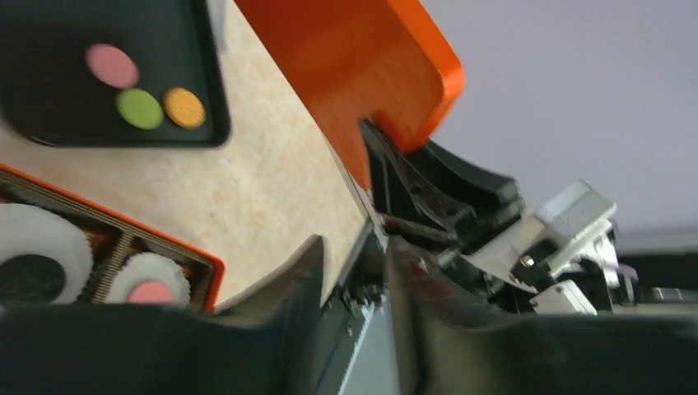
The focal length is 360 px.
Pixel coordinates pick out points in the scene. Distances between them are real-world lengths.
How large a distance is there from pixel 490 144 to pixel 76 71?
0.77 m

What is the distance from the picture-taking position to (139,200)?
39.0 cm

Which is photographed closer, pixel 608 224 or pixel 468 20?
pixel 608 224

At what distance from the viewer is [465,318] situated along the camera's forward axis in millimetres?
39

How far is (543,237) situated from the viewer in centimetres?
18.0

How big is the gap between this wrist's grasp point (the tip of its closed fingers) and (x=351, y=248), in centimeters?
60.7

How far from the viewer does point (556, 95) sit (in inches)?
28.51

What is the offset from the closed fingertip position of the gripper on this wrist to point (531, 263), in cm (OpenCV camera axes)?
(9.1, 1.5, 3.3)

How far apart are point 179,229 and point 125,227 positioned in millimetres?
93

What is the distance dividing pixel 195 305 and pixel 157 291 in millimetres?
42

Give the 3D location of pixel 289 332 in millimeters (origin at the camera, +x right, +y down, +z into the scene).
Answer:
(-12, 25, 65)

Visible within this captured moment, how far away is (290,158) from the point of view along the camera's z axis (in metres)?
0.62

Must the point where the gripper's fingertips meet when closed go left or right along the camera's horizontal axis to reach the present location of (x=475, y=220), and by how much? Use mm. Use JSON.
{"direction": "right", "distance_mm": 77}

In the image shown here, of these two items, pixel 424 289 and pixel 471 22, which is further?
pixel 471 22

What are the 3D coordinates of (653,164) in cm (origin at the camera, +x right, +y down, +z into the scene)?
(62.5, -6.9, 73.6)

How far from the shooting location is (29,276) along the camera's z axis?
0.29 metres

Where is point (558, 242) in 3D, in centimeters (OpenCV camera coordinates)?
(10.1, 2.2, 17.5)

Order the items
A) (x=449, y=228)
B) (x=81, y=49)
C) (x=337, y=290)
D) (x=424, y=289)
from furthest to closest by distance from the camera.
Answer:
1. (x=337, y=290)
2. (x=81, y=49)
3. (x=449, y=228)
4. (x=424, y=289)

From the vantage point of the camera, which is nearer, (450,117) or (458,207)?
(458,207)

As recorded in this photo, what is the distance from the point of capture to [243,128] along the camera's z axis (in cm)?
54.0

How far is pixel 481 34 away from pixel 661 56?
1.034 feet

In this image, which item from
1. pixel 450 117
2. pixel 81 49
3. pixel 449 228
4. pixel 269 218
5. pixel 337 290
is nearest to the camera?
pixel 449 228

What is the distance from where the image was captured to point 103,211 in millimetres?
310

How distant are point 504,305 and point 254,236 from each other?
370mm

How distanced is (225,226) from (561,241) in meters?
0.42

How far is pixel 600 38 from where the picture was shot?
0.64m

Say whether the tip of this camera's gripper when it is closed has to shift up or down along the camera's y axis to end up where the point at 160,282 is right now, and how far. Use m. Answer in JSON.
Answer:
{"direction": "down", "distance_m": 0.073}
